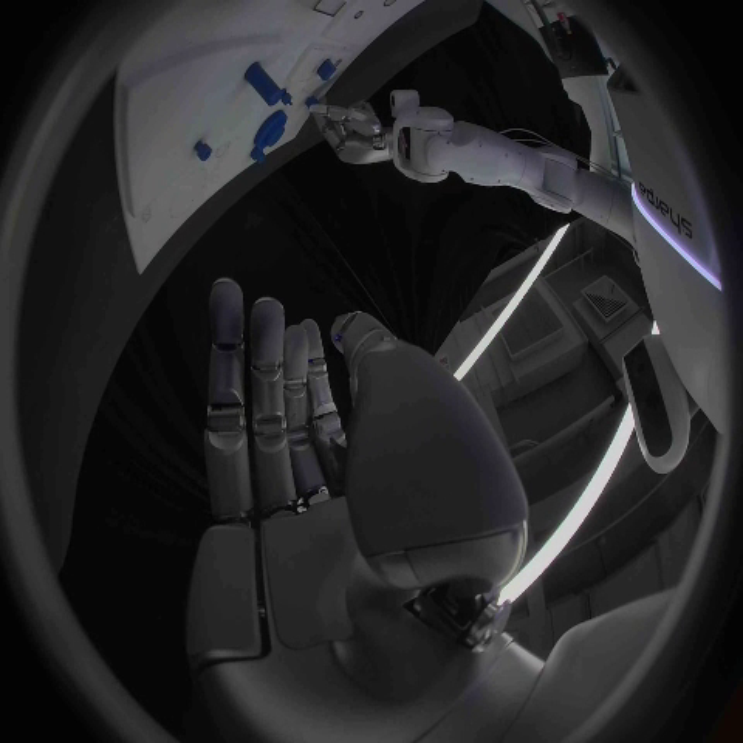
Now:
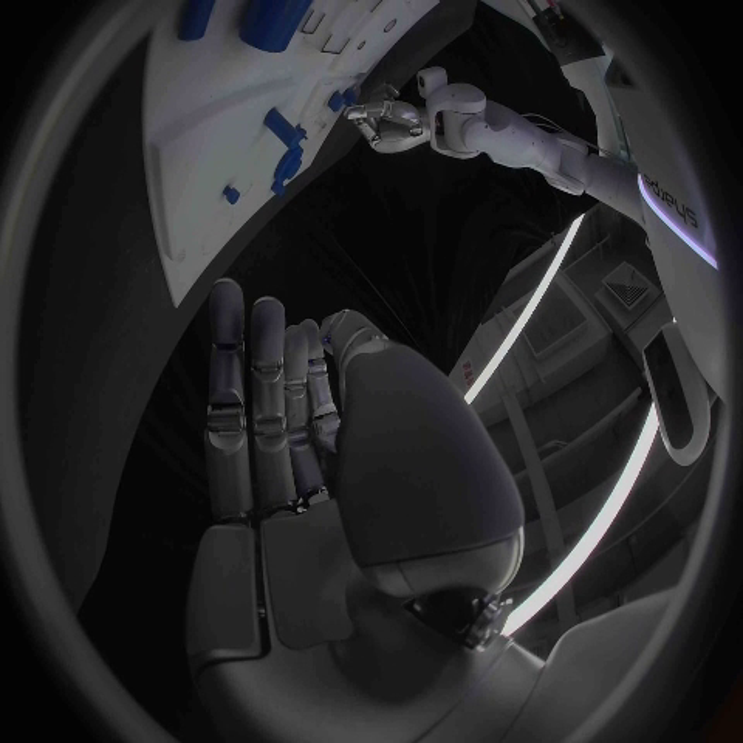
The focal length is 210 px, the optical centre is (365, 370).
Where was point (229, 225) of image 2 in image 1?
[202, 188]
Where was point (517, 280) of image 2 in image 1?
[498, 282]
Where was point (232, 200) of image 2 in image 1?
[203, 157]
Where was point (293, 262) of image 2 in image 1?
[270, 237]
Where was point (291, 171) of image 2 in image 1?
[273, 138]
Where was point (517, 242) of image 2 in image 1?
[501, 243]
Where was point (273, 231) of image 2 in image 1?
[251, 203]
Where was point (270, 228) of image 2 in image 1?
[248, 199]
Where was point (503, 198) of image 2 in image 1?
[491, 198]
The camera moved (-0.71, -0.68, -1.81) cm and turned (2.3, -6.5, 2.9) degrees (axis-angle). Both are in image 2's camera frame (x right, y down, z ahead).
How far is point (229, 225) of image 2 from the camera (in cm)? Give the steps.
Same point in image 1: (202, 188)
Lens distortion: too large to triangulate
Estimated depth ≈ 22.3 cm
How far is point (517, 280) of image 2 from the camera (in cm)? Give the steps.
Same point in image 1: (498, 282)
Lens distortion: too large to triangulate
Estimated depth ≈ 225.7 cm
